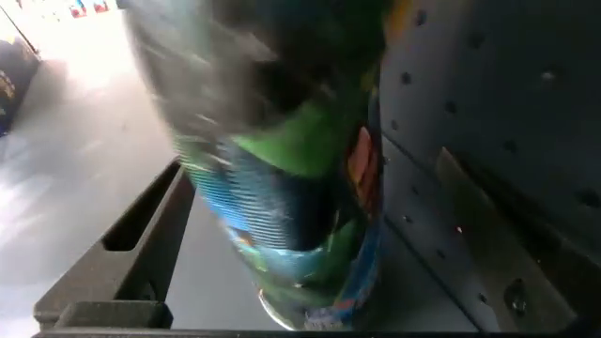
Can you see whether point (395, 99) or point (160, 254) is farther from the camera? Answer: Point (395, 99)
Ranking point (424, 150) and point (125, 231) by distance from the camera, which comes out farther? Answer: Point (424, 150)
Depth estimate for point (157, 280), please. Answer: Approx. 8.5 cm
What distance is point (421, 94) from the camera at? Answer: Approx. 13.7 cm
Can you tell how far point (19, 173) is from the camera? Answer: Approx. 25.9 cm
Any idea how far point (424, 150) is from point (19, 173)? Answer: Approx. 31.9 cm
